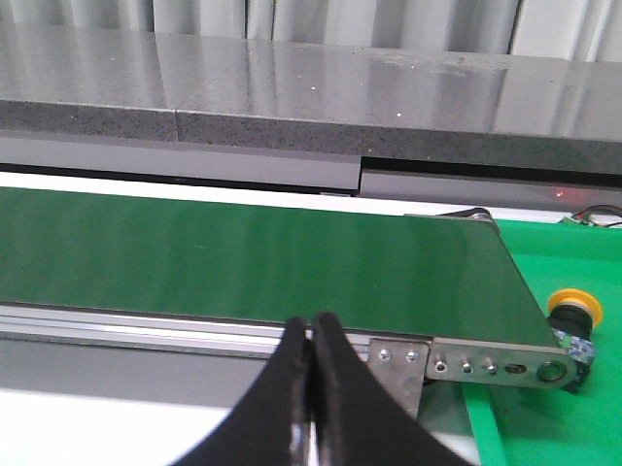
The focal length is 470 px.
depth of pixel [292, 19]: 102.9cm.
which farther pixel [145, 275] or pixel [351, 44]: Pixel [351, 44].
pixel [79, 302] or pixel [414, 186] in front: Pixel [79, 302].
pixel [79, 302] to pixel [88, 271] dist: 3.5cm.
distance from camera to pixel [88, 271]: 32.6cm.
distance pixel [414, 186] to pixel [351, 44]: 56.9cm.
